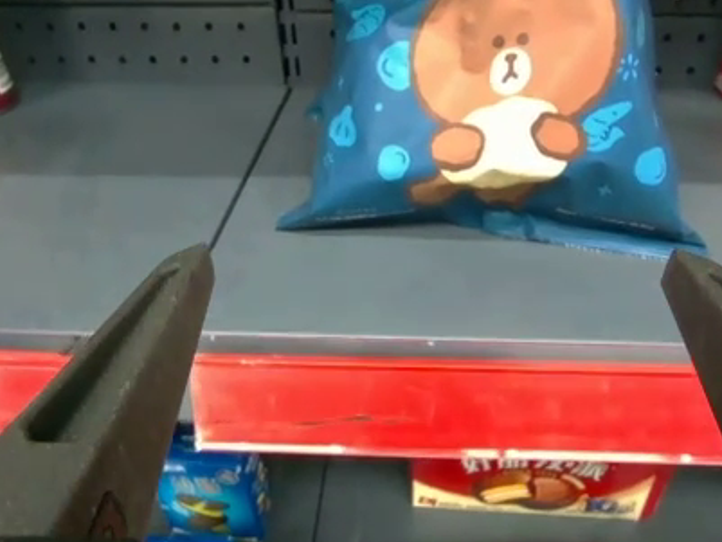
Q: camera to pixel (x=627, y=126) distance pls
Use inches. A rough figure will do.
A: About 10 in.
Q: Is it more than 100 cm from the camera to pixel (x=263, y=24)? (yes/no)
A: No
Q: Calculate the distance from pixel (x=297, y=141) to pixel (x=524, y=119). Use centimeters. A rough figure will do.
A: Approximately 18 cm.
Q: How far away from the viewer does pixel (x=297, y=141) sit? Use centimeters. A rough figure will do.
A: Its depth is about 39 cm.
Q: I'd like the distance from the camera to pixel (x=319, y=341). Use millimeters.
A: Around 243 mm.
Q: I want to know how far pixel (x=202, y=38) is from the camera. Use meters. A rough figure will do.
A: It's 0.45 m away.
